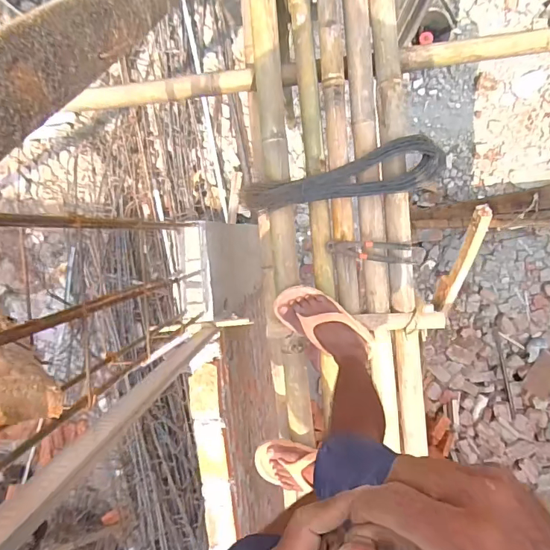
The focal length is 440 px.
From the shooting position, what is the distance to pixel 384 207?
3.318 feet

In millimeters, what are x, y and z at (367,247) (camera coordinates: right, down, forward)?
(213, -65, 1018)

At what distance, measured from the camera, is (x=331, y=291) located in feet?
3.424

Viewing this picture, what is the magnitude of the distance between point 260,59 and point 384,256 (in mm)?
522

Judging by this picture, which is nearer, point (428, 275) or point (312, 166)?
point (312, 166)

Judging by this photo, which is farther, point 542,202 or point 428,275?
point 428,275

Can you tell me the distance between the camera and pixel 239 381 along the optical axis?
143.3cm

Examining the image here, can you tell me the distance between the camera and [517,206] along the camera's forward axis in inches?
52.98

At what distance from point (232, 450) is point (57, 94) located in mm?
1136

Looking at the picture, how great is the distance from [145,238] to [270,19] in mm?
2055

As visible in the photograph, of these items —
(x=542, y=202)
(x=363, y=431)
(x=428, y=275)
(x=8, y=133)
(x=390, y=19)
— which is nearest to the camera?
(x=8, y=133)

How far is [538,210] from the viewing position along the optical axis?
3.883 ft

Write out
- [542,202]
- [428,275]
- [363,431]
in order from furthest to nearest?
[428,275] > [542,202] > [363,431]

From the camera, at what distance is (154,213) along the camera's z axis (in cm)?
283.1

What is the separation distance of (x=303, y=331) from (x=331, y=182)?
338 millimetres

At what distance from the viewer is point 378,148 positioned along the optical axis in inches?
38.26

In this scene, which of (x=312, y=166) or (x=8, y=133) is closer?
(x=8, y=133)

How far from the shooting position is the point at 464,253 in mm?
1699

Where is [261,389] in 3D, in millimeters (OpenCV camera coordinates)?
(-54, 452, 1740)

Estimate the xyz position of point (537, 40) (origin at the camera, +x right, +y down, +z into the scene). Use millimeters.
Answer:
(585, -522, 981)

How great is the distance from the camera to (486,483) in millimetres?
239

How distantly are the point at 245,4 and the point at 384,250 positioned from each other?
677 mm

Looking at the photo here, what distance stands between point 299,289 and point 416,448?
1.576 ft
